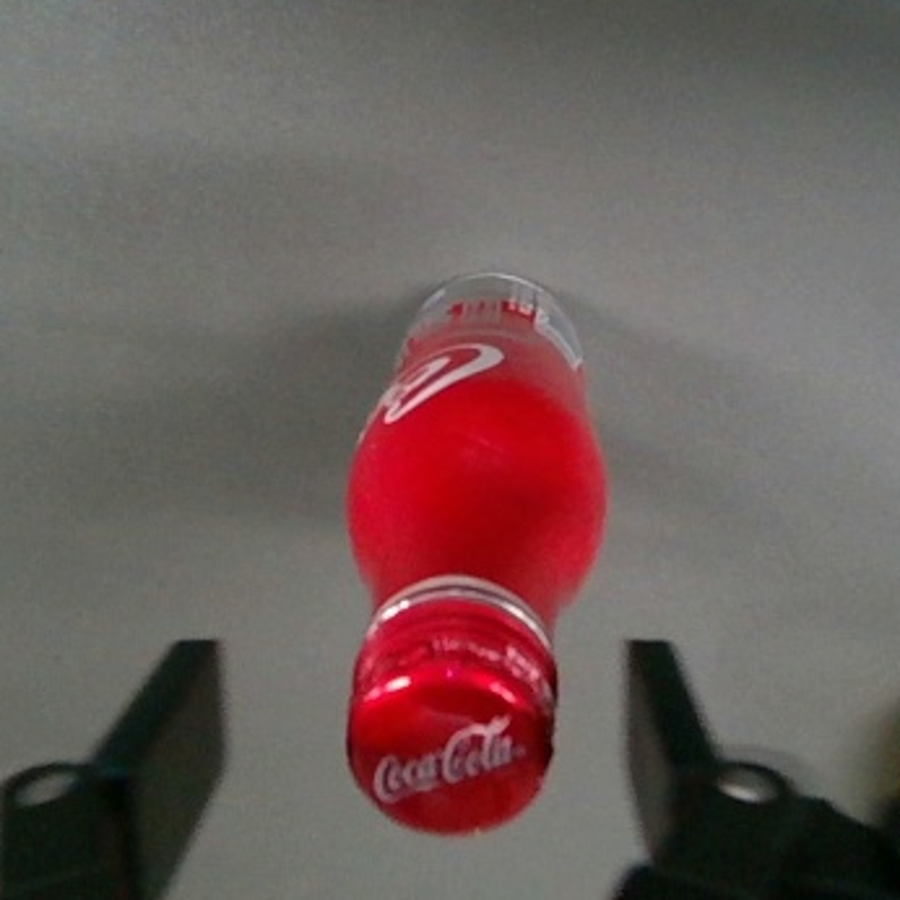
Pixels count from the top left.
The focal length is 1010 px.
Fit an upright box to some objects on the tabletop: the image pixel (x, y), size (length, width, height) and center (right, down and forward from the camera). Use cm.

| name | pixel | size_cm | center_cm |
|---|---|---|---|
| red Coca-Cola bottle | [477, 500] | [4.1, 4.0, 18.4] | [0.6, -0.7, 20.7] |

